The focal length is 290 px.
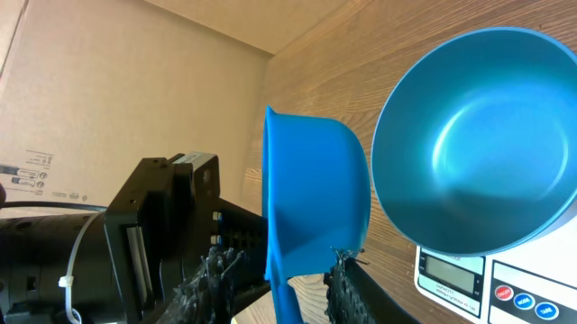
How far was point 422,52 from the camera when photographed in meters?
0.396

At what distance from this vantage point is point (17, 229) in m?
0.137

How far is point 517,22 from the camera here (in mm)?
293

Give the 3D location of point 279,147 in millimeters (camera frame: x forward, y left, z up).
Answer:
(133, 3, 6)

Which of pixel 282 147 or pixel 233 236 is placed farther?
pixel 233 236

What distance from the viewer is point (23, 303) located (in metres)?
0.126

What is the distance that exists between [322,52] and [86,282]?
632mm

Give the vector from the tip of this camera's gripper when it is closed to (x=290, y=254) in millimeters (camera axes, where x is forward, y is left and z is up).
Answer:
(31, -2, -6)

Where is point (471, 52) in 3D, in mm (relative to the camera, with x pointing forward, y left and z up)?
(234, -150, 87)

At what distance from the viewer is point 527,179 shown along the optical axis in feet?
0.740

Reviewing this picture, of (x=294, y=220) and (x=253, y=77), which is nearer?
(x=294, y=220)

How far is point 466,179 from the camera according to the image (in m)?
0.270

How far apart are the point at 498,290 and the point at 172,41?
0.888m

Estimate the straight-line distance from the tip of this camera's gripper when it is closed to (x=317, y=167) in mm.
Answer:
50

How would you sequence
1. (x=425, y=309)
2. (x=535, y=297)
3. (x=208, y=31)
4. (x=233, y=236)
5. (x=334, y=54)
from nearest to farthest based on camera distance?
(x=233, y=236), (x=535, y=297), (x=425, y=309), (x=334, y=54), (x=208, y=31)

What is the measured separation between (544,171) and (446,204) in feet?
0.254

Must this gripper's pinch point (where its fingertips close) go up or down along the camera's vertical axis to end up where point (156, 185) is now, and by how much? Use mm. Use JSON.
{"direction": "up", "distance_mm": 23}

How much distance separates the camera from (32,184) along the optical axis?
68.7 centimetres

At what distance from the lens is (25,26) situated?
0.671 m

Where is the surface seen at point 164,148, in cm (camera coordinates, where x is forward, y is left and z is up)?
(83.0, 34.5, 3.3)

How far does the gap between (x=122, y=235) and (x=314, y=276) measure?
0.444m

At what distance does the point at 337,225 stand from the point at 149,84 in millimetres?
818

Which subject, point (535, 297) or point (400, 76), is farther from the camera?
point (400, 76)

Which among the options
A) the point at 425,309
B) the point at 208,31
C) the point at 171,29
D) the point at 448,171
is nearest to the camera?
the point at 448,171

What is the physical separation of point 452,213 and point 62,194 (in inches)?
32.94

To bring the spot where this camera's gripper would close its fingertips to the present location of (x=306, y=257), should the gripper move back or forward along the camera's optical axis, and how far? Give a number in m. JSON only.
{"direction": "forward", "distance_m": 0.035}

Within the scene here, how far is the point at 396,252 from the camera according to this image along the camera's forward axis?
14.49 inches
